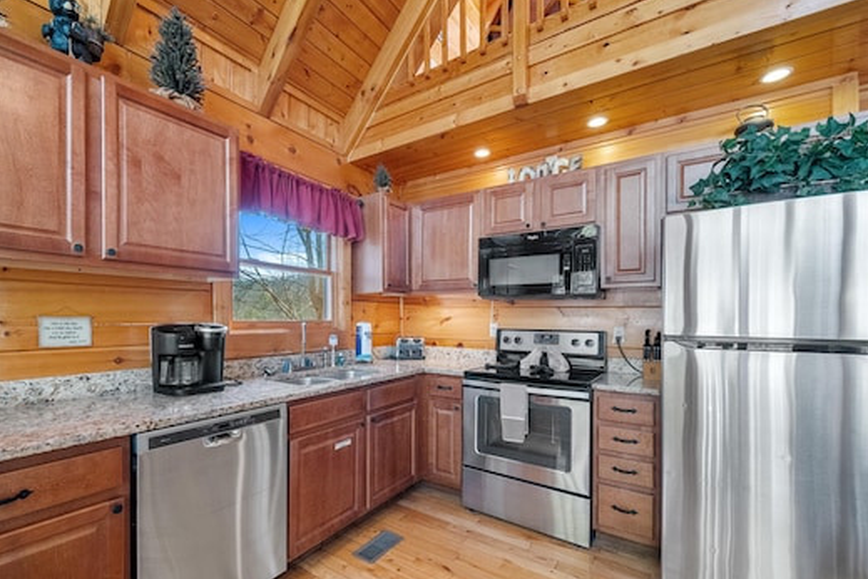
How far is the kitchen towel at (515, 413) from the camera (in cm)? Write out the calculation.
Endpoints: (514, 383), (514, 443)
Physical size: about 37.5 cm
Size in the image = 443 - 383 = 60 px
Focal length: about 390 px
Distance from the camera = focal length * physical size / size in the image = 390 * 37.5 / 60 = 243.8 cm
